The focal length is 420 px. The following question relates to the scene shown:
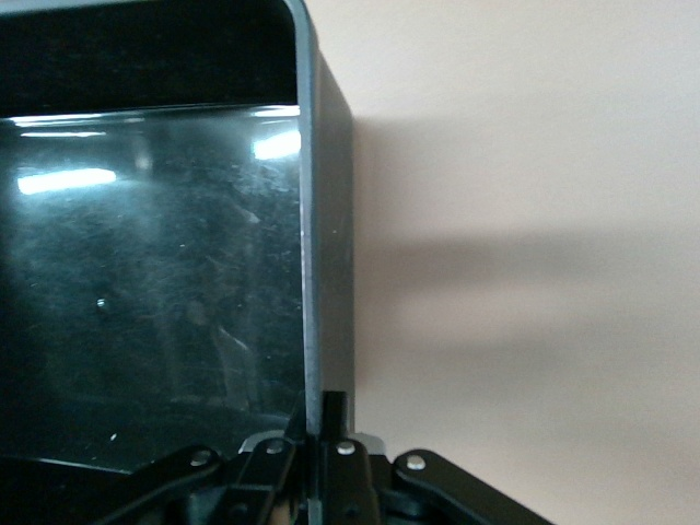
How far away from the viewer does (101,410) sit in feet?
0.924

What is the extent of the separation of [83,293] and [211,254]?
0.094 metres

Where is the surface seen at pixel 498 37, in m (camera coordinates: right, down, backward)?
(0.078, -0.122, -0.226)

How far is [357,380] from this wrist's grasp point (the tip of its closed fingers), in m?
0.109

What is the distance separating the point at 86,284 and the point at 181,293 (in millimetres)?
65

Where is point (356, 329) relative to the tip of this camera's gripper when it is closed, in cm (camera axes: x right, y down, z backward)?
(1.3, -1.9, -10.1)

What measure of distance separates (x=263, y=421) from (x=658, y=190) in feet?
0.879

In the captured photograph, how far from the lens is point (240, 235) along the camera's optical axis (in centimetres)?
24.6

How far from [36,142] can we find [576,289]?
33.4 centimetres

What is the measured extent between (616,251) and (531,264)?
48mm

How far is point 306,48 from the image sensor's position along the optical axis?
10.5 cm

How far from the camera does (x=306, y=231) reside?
4.58 inches

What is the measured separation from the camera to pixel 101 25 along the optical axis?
0.133 m

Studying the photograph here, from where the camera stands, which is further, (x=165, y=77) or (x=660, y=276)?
(x=660, y=276)

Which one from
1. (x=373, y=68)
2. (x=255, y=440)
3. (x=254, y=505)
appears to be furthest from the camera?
(x=373, y=68)

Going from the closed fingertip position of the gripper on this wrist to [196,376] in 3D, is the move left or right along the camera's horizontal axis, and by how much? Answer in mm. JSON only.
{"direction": "left", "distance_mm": 89}

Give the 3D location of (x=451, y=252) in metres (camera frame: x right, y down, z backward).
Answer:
(0.058, -0.007, -0.249)

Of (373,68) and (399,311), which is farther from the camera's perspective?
(399,311)

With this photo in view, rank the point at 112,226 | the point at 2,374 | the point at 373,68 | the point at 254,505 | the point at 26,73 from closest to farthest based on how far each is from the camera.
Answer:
the point at 254,505
the point at 26,73
the point at 373,68
the point at 112,226
the point at 2,374

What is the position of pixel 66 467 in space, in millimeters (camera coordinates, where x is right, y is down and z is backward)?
(-194, 138, -284)

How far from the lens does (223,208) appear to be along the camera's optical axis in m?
0.243

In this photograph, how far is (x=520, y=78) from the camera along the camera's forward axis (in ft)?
0.748

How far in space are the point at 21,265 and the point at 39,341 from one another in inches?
2.05

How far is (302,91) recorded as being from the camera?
108 millimetres

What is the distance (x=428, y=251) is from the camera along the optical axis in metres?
0.250

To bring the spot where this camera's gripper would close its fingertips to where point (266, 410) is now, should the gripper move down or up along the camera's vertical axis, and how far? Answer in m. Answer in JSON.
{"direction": "down", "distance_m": 0.032}

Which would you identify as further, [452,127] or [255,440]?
[452,127]
